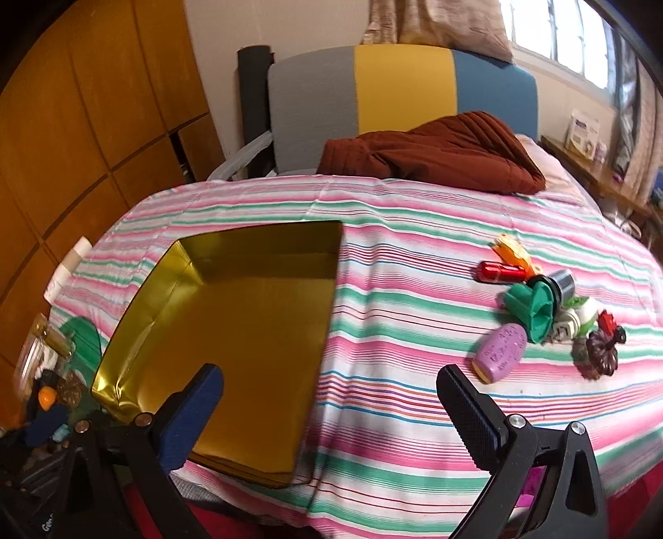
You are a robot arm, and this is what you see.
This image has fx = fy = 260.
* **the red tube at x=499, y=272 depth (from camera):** 27 centimetres
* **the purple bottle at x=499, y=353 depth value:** 20 centimetres
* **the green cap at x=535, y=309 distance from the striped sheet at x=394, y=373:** 16 centimetres
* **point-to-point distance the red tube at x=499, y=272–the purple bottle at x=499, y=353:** 12 centimetres
